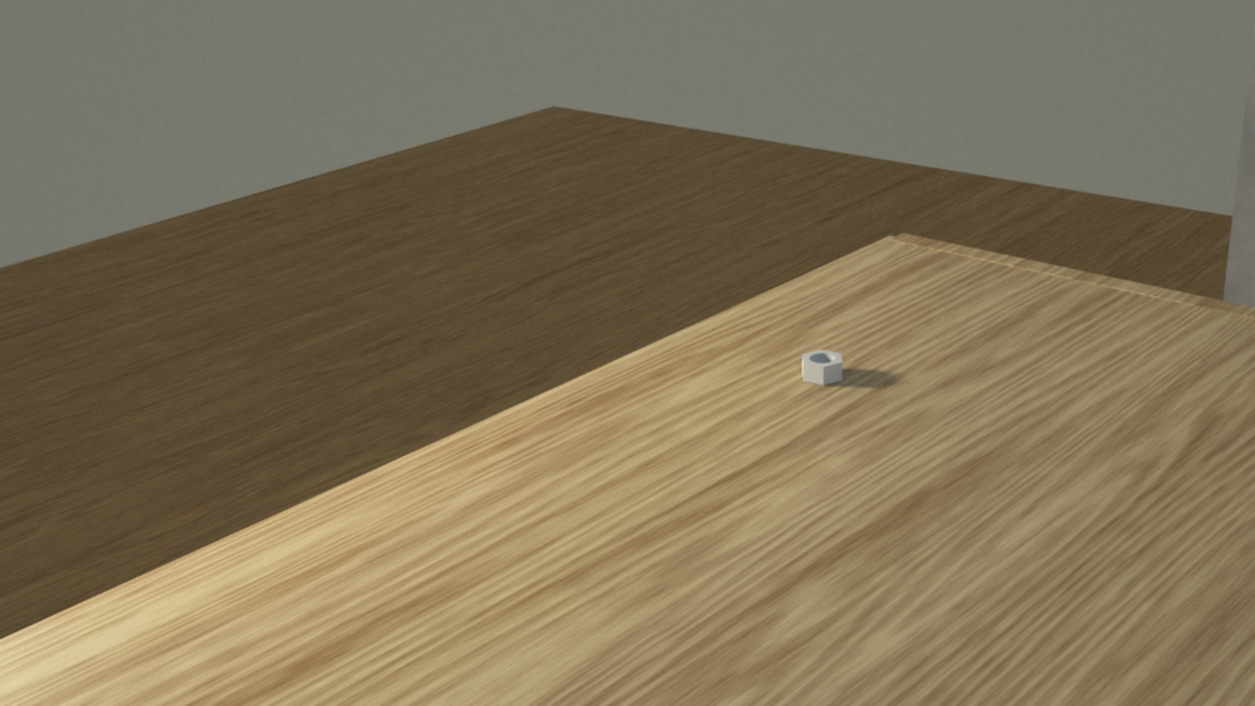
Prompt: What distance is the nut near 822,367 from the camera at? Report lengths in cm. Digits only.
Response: 47.6

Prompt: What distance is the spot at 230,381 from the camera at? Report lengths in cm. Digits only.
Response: 387.3

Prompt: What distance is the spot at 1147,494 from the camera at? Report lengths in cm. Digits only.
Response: 40.1

